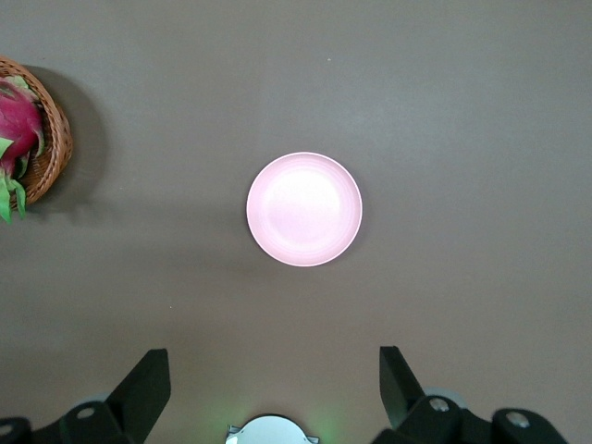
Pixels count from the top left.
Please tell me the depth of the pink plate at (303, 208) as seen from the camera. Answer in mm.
Depth: 621 millimeters.
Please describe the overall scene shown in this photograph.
The photograph looks down on a plain grey-brown surface with a few items on it. A round pink plate lies near the centre, and a woven basket containing a dragon fruit is partly visible at the left. Two black gripper fingers and a pale rounded object appear along the bottom edge.
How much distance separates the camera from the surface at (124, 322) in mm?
Depth: 679 millimeters.
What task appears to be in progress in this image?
The gripper may be about to move the fruit between the basket and the plate, although it is not holding anything at this moment.
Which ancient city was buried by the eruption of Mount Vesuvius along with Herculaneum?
Pompeii
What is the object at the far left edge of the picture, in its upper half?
It is a brown wicker basket holding a pink dragon fruit with green leafy tips.
